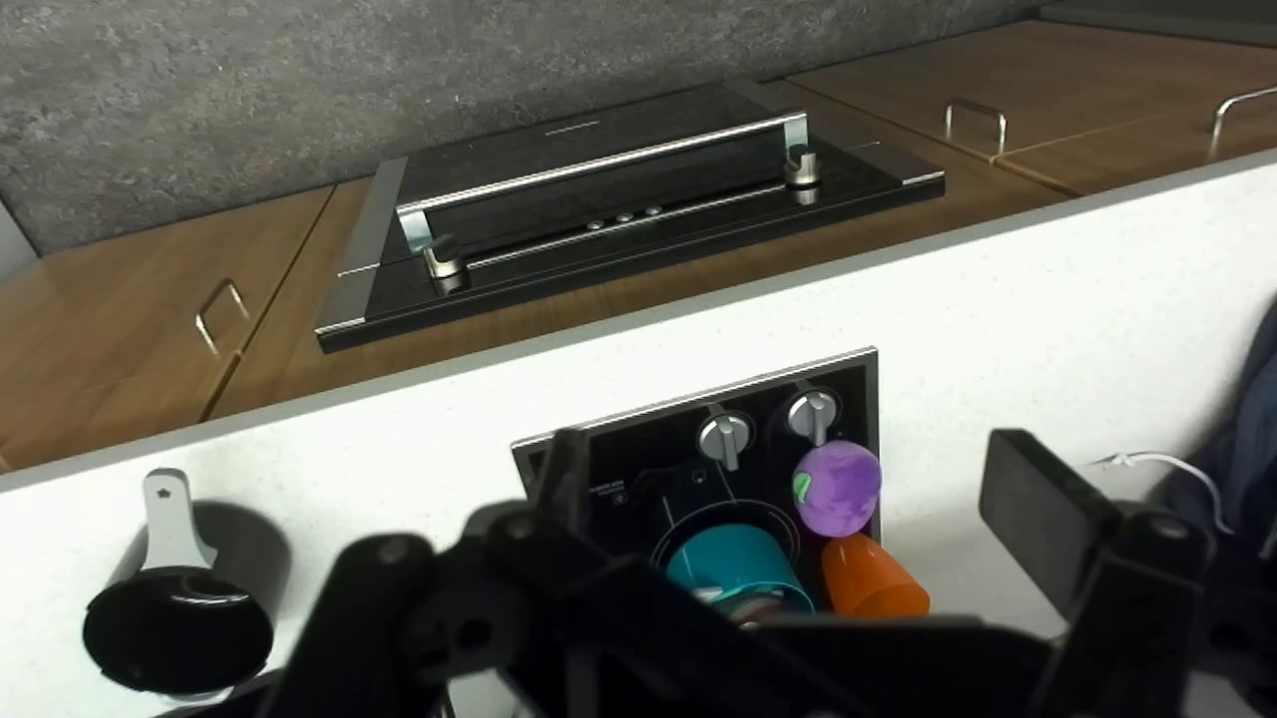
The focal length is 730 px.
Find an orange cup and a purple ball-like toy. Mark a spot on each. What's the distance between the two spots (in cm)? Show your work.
Orange cup: at (875, 591), depth ~ 59.8 cm
Purple ball-like toy: at (840, 470), depth ~ 56.4 cm
Gap in the image plane ~ 11.1 cm
Depth gap = 59.8 - 56.4 = 3.4 cm
Total distance = sqrt(gap in the image plane**2 + depth gap**2) = sqrt(11.1**2 + 3.4**2) = 11.6 cm
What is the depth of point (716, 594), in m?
0.570
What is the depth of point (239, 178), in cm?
126.6
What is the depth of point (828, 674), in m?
0.087
